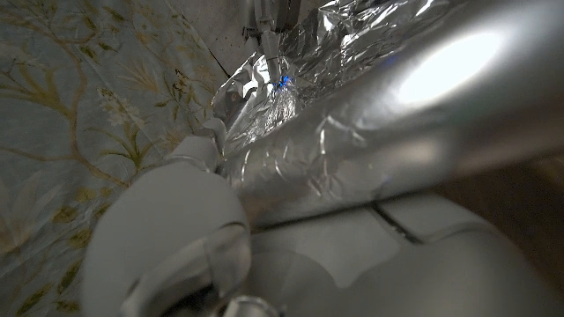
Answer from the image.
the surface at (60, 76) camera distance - 37.7 centimetres.
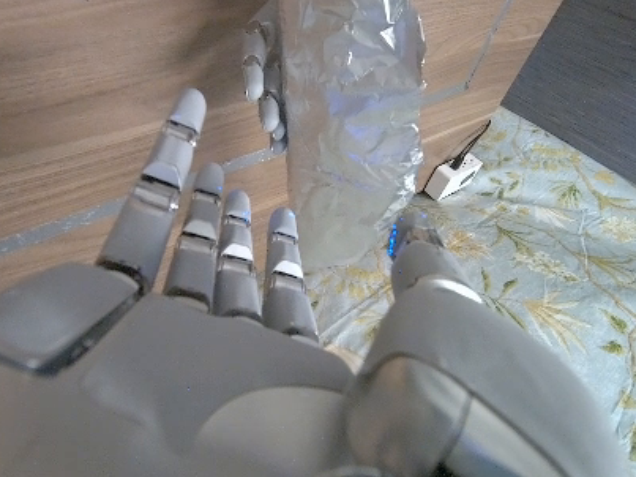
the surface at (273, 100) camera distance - 27.4 centimetres.
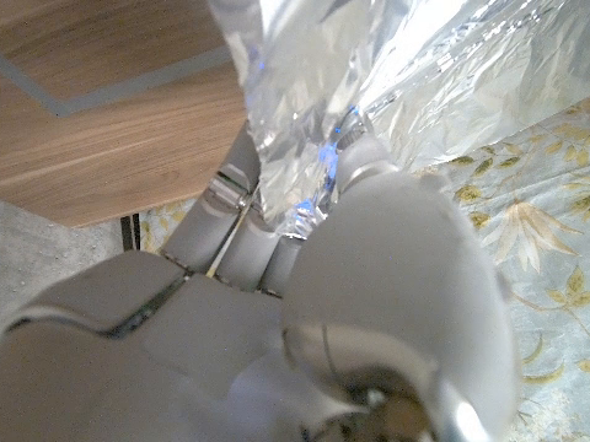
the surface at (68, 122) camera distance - 35.7 centimetres.
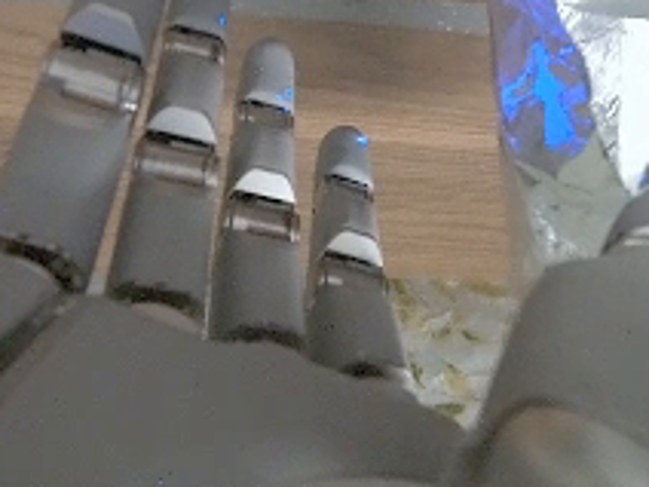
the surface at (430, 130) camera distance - 43.2 centimetres.
